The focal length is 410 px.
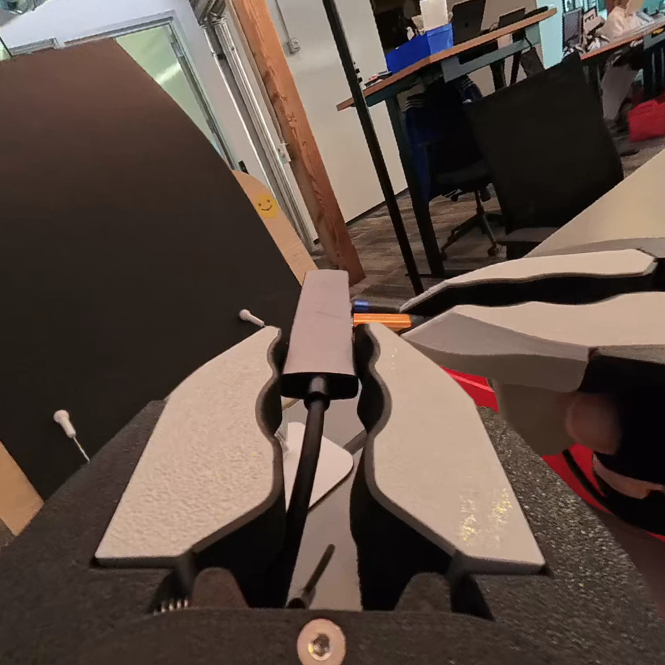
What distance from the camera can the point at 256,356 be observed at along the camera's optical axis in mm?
109

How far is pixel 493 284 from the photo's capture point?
149 mm

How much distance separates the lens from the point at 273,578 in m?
0.085

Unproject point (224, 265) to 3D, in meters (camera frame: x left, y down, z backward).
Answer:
(0.106, -0.064, -0.404)

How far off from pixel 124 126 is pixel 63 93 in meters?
0.069

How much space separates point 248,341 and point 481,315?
0.073 m

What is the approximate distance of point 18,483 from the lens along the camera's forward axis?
0.305 metres

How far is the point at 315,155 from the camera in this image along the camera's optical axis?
3.016 metres

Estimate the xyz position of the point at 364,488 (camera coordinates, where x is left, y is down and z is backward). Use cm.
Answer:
(-0.6, 2.9, -7.5)

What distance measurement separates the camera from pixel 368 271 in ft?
11.638

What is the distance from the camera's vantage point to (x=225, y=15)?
13.837 feet

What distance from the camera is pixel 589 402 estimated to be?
0.411 ft

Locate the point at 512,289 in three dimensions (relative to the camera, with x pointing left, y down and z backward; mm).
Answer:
(-65, -15, -150)

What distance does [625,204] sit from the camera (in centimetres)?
96.3

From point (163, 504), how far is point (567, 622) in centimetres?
6.3

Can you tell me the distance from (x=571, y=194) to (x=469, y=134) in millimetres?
1887
